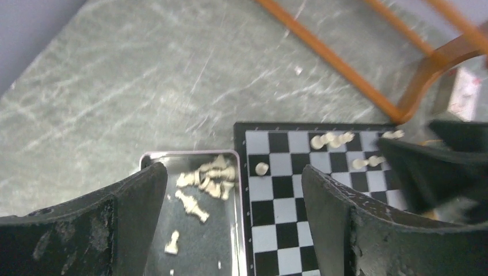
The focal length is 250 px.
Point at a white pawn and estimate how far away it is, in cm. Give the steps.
Location: (171, 247)
Opposite edges: (171, 253), (172, 233)
Size in pixels = sqrt((172 - 171)**2 + (253 - 233)**2) = 20 px
Actual size ~ 2.4 cm
Depth = focal length * actual size / size in pixels = 250 * 2.4 / 20 = 30.0 cm
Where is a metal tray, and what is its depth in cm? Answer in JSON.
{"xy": [210, 241], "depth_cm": 31.8}
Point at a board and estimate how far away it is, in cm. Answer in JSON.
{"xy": [271, 143], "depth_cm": 35.5}
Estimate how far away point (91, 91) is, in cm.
32.6
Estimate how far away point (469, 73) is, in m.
0.469
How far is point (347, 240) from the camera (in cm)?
8.4
